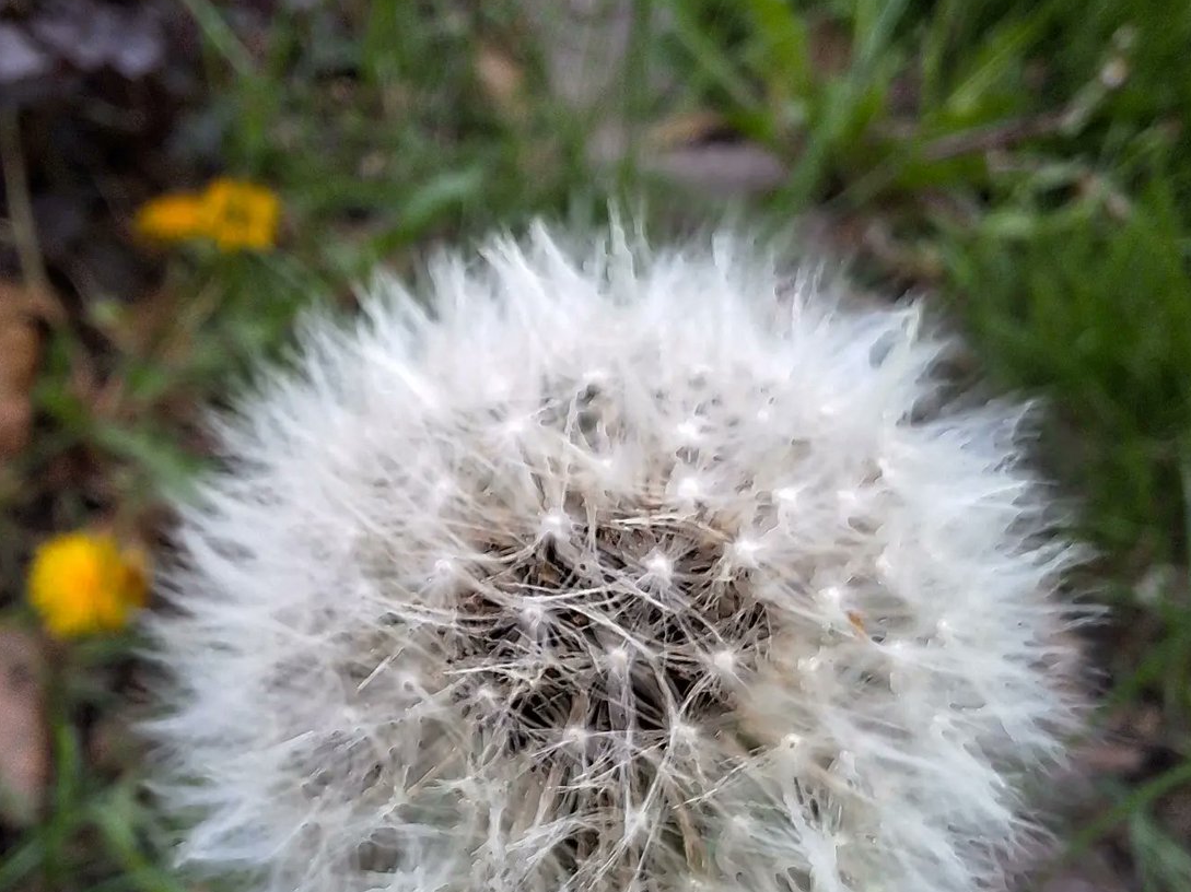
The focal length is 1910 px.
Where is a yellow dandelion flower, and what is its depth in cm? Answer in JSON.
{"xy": [85, 583], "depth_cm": 42.8}
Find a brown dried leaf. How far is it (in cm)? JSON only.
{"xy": [10, 713], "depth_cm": 42.6}
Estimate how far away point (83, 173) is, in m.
0.497
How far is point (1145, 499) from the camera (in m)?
0.428
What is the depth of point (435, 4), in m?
0.544
